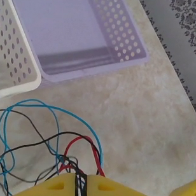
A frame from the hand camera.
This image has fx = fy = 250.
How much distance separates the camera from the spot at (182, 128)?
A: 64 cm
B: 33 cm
A
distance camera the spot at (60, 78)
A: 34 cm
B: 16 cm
A
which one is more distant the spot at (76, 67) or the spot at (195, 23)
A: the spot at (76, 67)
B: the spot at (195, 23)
B
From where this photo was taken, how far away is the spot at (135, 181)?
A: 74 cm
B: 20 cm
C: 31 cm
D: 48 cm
D
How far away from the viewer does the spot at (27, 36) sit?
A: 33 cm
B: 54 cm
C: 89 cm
A
